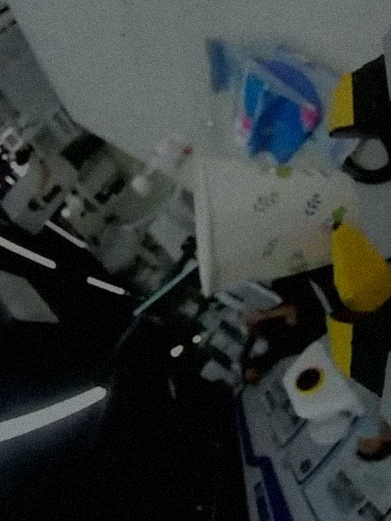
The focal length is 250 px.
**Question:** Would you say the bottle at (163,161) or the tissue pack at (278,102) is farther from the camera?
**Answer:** The bottle

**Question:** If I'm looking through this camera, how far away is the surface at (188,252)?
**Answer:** 78.9 cm

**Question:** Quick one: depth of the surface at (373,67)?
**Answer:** 5.0 cm

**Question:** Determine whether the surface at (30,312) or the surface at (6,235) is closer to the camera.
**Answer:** The surface at (30,312)

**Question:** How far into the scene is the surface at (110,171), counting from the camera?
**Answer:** 393.7 cm

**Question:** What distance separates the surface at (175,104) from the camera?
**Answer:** 41.9 cm

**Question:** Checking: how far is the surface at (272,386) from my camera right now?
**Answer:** 351.1 cm

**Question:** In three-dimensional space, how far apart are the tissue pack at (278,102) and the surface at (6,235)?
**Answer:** 500.7 cm

